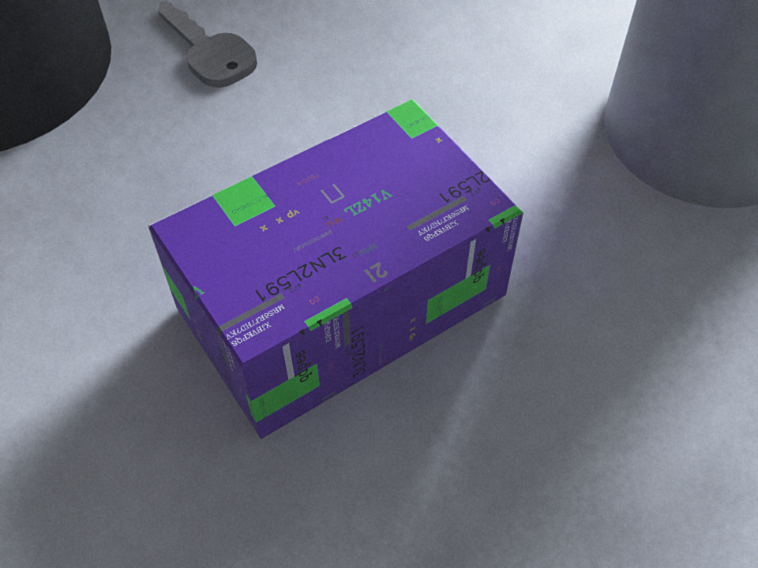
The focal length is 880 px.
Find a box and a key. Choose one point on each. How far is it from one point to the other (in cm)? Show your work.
Box: at (337, 262), depth ≈ 21.3 cm
Key: at (212, 52), depth ≈ 30.8 cm
Gap in the image plane ≈ 9.0 cm
Depth gap = 30.8 - 21.3 = 9.5 cm
Distance = sqrt(gap in the image plane^2 + depth gap^2) = sqrt(9.0^2 + 9.5^2) = 13.1 cm
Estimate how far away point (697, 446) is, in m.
0.229
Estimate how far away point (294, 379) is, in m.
0.216
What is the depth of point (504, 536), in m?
0.215
